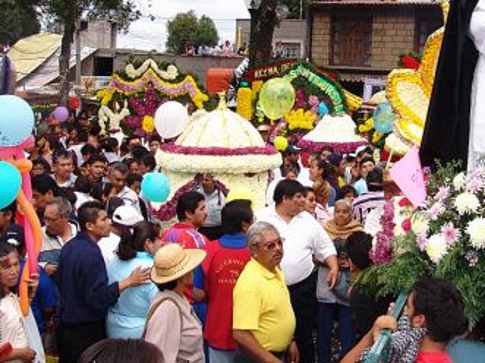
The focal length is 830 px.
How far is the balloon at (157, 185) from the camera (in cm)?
680.9
